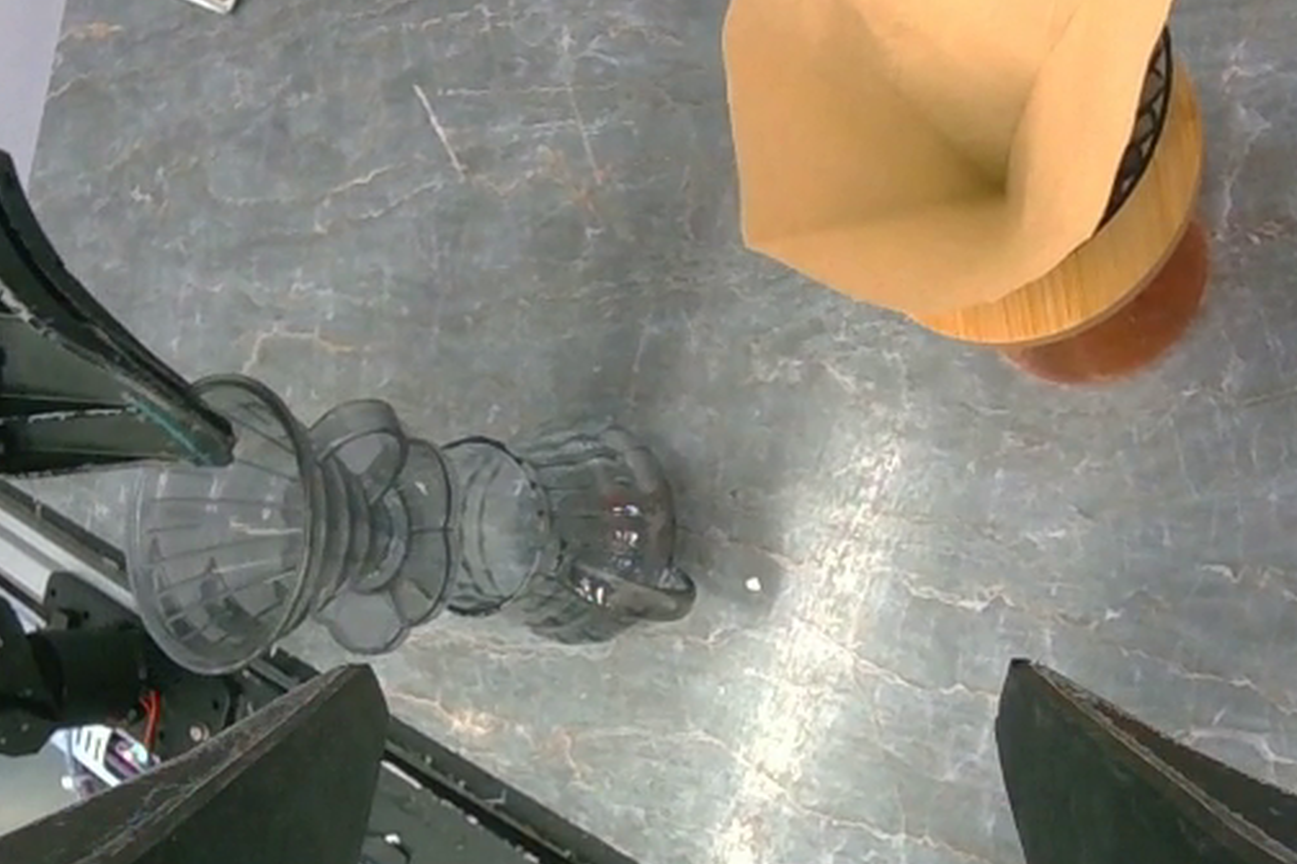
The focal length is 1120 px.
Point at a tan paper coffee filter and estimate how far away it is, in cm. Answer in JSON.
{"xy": [937, 60], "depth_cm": 29.8}
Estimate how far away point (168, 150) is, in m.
0.71
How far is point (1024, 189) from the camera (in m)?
0.29
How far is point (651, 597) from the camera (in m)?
0.48
